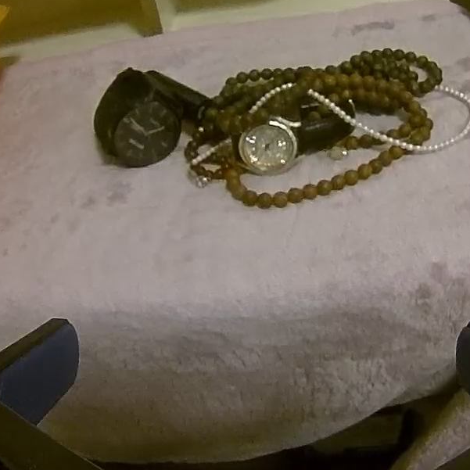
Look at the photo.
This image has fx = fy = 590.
<question>In the image, going from the soft purple towel located at (191, 270) to the beads, is the direction up or down?</question>
<answer>Up.</answer>
<question>As seen in the frame, should the silver watch be carried up or down to reach the soft purple towel located at (191, 270)?</question>
<answer>Down.</answer>
<question>From the camera's view, compared with the soft purple towel located at (191, 270), is the beads right or left?</question>
<answer>Right.</answer>
<question>With the gripper camera view in mind, would the silver watch be wider than 0.6 in? (yes/no)</question>
<answer>Yes.</answer>
